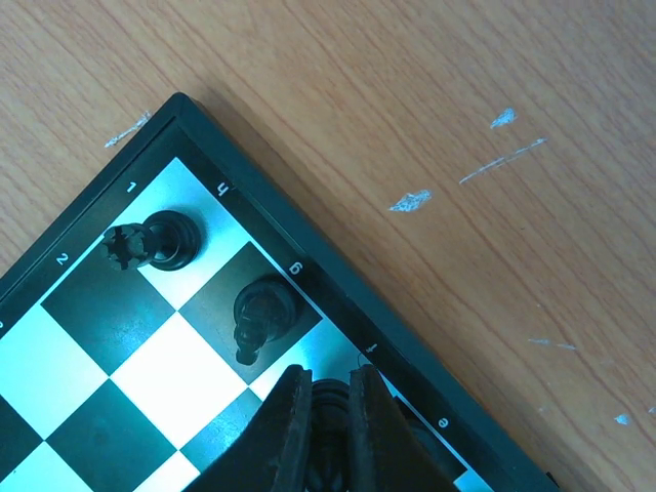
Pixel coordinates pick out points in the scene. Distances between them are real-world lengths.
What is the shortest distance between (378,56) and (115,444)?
14.8 centimetres

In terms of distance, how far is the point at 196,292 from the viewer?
119mm

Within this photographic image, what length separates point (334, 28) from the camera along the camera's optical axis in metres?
0.126

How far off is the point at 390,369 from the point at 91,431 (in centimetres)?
9.6

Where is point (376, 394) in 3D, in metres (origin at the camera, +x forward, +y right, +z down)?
(0.076, 0.009, 0.028)

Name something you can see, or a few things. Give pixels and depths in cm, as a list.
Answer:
- rook (153, 243): 9.7 cm
- knight (257, 317): 9.5 cm

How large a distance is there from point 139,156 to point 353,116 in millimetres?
66

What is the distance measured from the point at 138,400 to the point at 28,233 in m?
0.072

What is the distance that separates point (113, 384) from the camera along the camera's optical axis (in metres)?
0.124

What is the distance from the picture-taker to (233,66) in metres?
0.129

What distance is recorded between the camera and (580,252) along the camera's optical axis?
12.7cm

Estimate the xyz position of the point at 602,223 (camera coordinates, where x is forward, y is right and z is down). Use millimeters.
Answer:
(126, 87, -7)

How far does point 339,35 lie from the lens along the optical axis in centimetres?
12.6

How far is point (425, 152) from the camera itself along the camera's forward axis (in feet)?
0.419

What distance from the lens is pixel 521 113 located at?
12.5 cm
